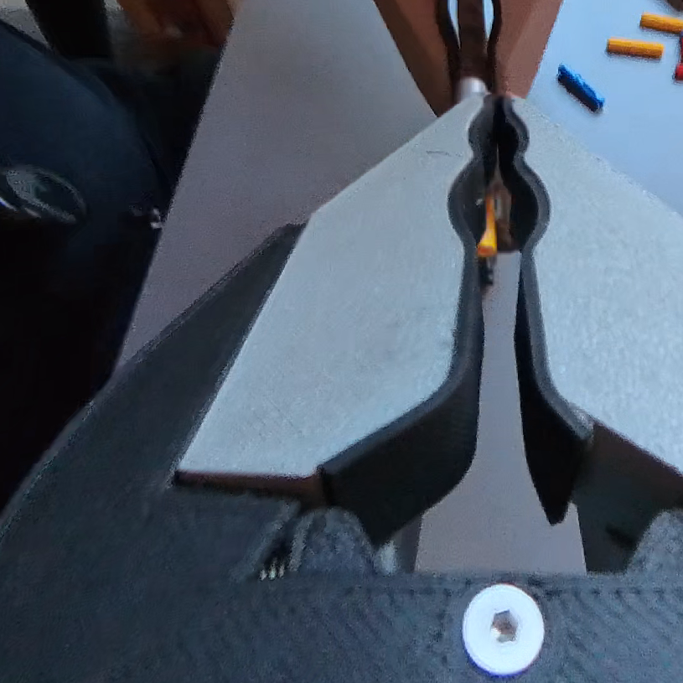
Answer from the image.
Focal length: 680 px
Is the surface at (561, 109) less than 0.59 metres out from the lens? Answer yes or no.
yes

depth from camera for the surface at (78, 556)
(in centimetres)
7.1 centimetres

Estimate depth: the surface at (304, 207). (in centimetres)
24.5 centimetres

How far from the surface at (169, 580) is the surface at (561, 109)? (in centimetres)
22.4 centimetres

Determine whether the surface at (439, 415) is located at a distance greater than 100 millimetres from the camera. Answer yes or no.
no

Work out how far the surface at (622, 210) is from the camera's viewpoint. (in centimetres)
9.1 centimetres

